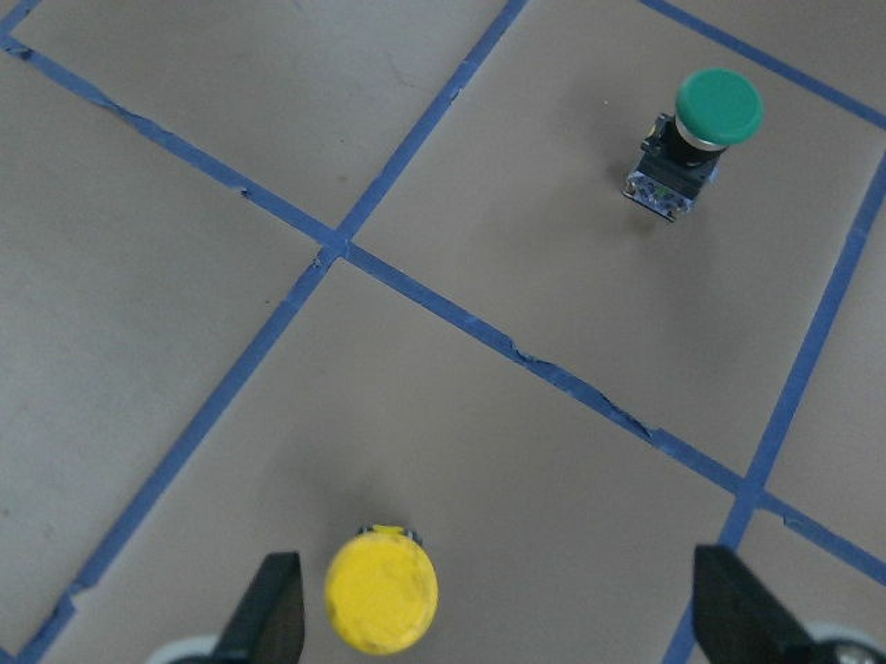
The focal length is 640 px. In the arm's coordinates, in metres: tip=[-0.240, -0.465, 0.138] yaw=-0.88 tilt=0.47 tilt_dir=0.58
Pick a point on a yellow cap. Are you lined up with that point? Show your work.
Yellow cap: at (380, 577)
Going straight down, the gripper lands at: (457, 567)
Error right in the image ≈ -0.033 m
Error up in the image ≈ -0.004 m
Image right, in the arm's axes = (cos(yaw), sin(yaw)) = (cos(-0.88), sin(-0.88)) = (0.637, -0.771)
Image up, in the arm's axes = (-sin(yaw), cos(yaw)) = (0.771, 0.637)
Move = error right × image right + error up × image up = -0.033 × (0.637, -0.771) + (-0.004) × (0.771, 0.637) = (-0.024, 0.023) m
Goal = tip + move = (-0.240, -0.465) + (-0.024, 0.023) = (-0.264, -0.442) m
Length of the move = √((-0.024)² + 0.023²) = 0.033 m
Lined up (within 0.02 m)? 0.033 ≥ 0.02, so no
